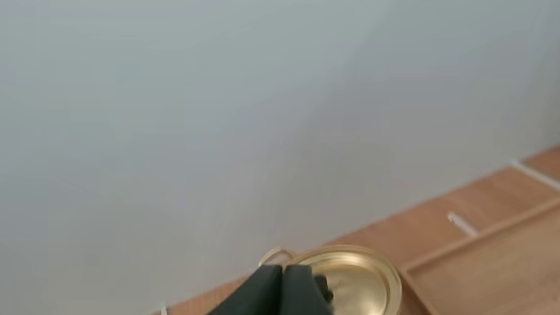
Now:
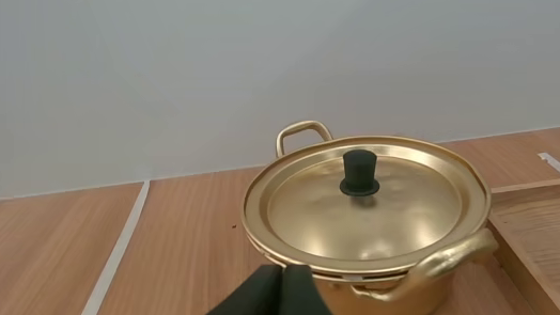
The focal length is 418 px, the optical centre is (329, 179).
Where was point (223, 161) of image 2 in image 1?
[218, 278]
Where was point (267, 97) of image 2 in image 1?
[241, 226]
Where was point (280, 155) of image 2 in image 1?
hidden
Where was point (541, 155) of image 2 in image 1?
[449, 217]
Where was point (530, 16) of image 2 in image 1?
[415, 122]
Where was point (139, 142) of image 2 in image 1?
[151, 282]
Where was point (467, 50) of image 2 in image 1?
[377, 156]
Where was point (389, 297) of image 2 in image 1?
out of view
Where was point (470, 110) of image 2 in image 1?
[392, 193]
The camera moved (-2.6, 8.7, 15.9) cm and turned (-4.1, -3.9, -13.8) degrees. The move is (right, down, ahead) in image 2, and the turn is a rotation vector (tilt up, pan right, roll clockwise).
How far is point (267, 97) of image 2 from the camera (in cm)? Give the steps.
Match in image 1: (241, 226)
Lens distortion: small
Corrected for the turn = (241, 226) rotated by (4.1, 3.9, 13.8) degrees = (265, 177)
Disparity in y = 177 - 97 = 80 px
Pixels from centre = 177 - 179 = -2 px
Depth = (focal length · move down - pixels from centre · move ahead) / disparity = (418 · 8.7 - (-2) · 15.9) / 80 = (3636.6 - (-31.8)) / 80 = 3668.4 / 80 = 45.9 cm
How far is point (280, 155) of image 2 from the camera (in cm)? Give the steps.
Match in image 1: hidden, so can't triangulate
Depth ≈ 35.1 cm
